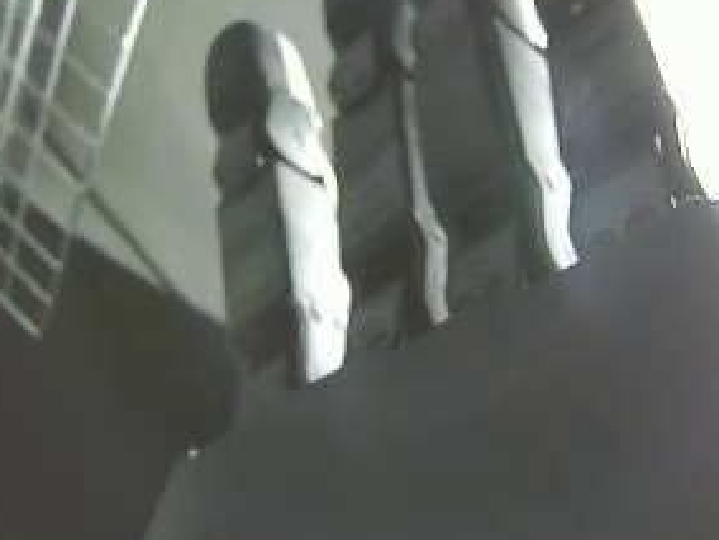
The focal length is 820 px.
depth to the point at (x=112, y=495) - 72.7 cm
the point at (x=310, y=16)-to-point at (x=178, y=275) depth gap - 14.3 cm
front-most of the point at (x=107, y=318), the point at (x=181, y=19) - the point at (x=181, y=19)
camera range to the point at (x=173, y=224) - 56.3 cm
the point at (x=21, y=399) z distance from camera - 71.0 cm
